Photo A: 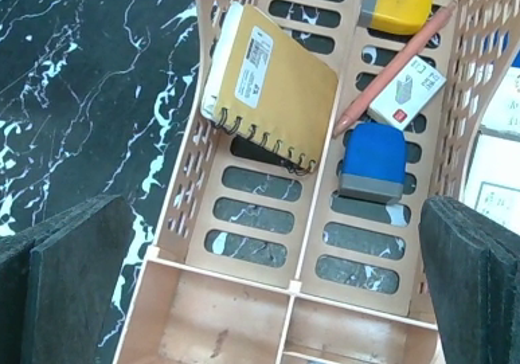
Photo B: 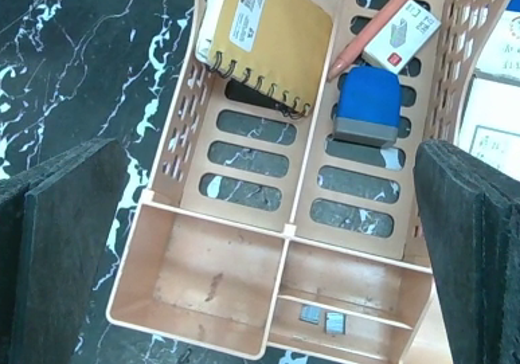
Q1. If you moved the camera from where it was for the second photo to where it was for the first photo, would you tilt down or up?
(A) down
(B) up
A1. B

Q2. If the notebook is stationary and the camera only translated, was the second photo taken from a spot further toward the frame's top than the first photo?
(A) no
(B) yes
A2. A

